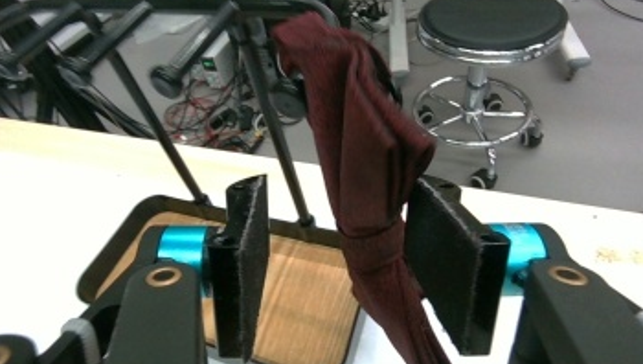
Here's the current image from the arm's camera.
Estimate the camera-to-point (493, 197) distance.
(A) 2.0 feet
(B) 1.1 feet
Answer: B
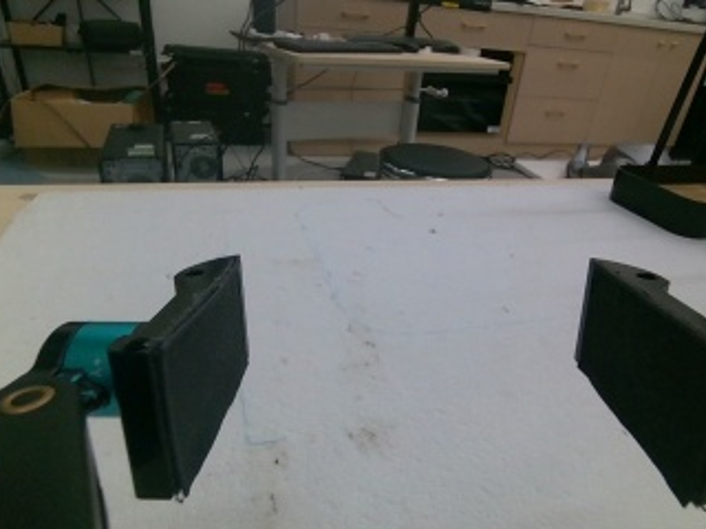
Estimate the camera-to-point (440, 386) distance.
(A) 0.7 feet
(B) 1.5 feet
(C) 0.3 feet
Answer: A
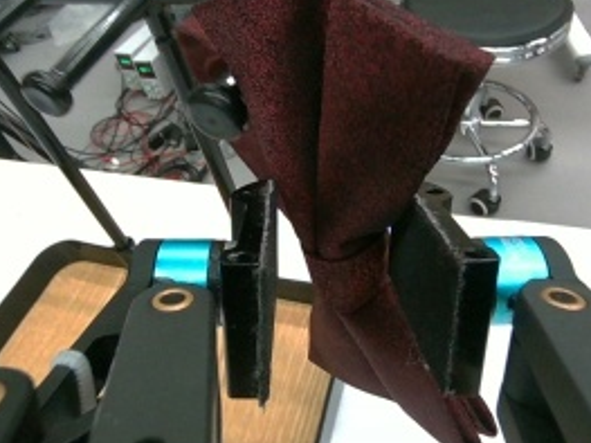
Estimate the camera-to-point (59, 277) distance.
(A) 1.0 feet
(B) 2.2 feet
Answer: A
